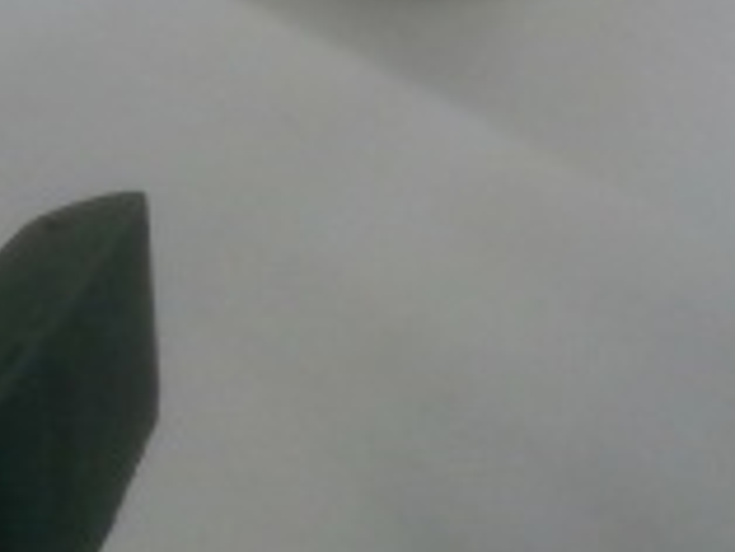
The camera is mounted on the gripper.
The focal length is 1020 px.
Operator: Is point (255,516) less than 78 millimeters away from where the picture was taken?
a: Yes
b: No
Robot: b
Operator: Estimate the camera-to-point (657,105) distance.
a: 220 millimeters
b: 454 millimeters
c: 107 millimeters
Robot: a
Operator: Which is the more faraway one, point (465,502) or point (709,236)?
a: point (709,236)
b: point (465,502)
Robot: a
